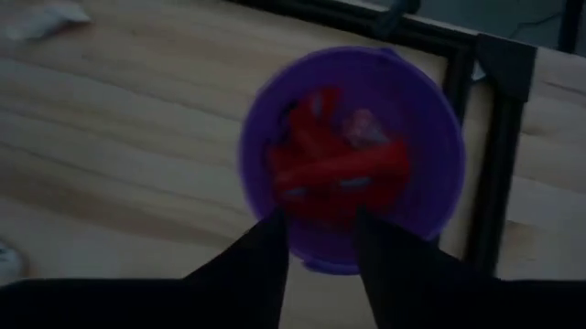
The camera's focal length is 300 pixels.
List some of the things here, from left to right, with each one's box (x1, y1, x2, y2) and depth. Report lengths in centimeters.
white plastic wrapper: [5, 1, 91, 41], 33.6 cm
black metal frame: [229, 0, 536, 274], 29.7 cm
purple bowl: [239, 47, 464, 274], 22.5 cm
white plastic wrapper: [342, 109, 390, 149], 26.5 cm

